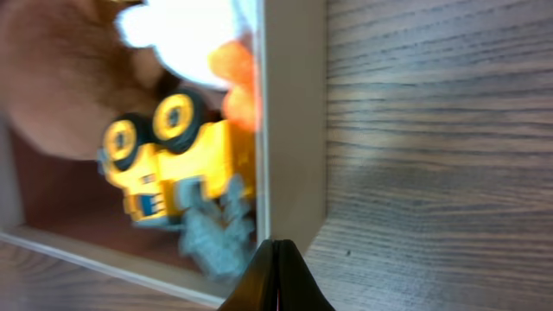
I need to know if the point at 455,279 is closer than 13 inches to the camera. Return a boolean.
True

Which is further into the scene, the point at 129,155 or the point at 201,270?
The point at 129,155

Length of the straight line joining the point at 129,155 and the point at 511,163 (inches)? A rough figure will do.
About 8 inches

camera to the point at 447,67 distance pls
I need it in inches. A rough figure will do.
About 6 inches

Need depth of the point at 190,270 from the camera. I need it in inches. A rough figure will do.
About 5 inches

